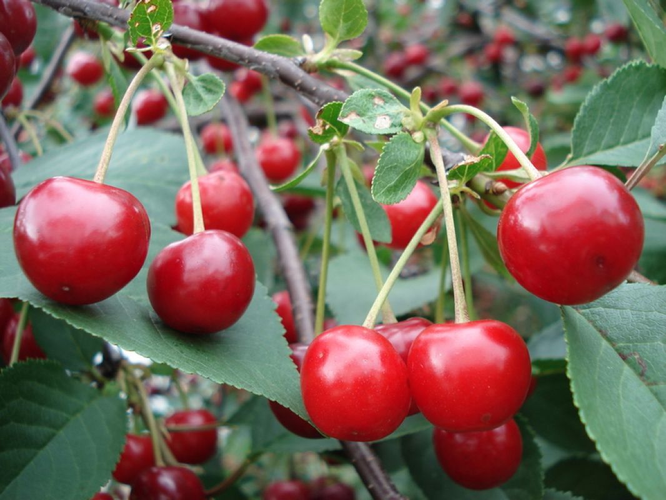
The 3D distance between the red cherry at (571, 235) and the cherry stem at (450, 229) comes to 2.2 centimetres.
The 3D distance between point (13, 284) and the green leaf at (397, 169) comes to 6.4 centimetres.
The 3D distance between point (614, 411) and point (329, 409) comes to 4.1 centimetres.
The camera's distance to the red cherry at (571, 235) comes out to 12.8 centimetres.
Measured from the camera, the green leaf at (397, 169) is 15.2 centimetres away.
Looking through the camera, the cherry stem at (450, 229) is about 14.4 centimetres away.
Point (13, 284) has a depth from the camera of 15.0 centimetres.
